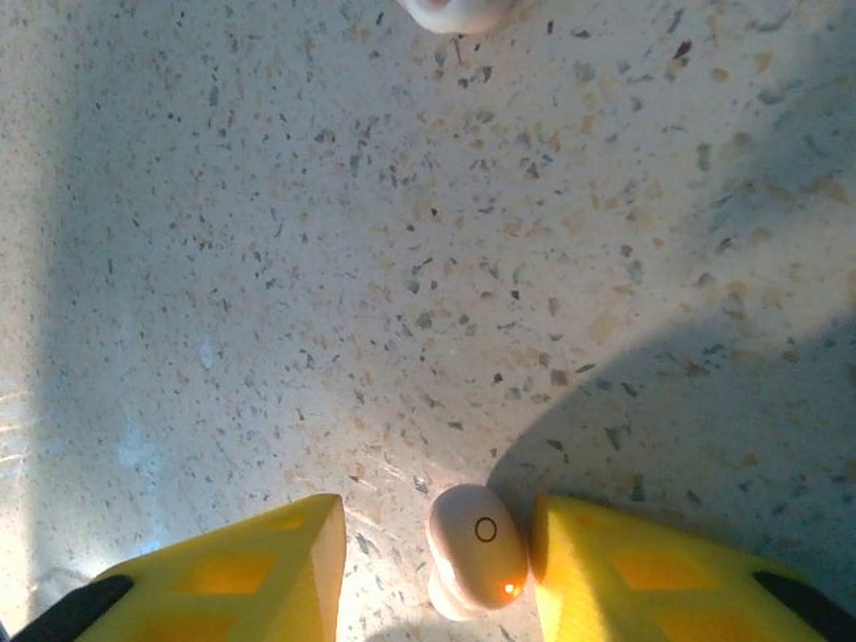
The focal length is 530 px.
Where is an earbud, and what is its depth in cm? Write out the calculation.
Position in the image: (475, 549)
Endpoints: (430, 554), (527, 549)
Span in the image = sqrt((527 - 430)^2 + (554 - 549)^2) = 97 px
True span ≈ 1.7 cm
Distance = focal length * true span / span in the image = 530 * 1.7 / 97 = 9.3 cm
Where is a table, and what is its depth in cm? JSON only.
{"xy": [403, 268], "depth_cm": 10.4}
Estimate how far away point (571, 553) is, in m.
0.07
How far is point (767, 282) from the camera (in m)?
0.07
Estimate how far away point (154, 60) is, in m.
0.15
